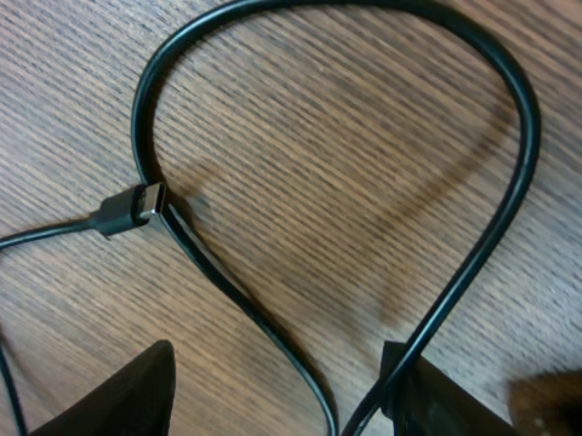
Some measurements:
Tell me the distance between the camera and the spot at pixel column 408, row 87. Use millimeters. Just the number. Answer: 82
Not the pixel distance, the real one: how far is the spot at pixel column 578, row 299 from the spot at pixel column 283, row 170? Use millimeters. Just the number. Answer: 75
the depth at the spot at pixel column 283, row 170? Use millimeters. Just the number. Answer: 94
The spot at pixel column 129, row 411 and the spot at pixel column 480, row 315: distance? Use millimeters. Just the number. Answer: 82
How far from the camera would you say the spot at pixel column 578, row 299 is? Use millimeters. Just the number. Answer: 91
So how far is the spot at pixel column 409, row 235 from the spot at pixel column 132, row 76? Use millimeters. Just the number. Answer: 76
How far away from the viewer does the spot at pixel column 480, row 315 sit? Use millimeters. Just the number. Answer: 98
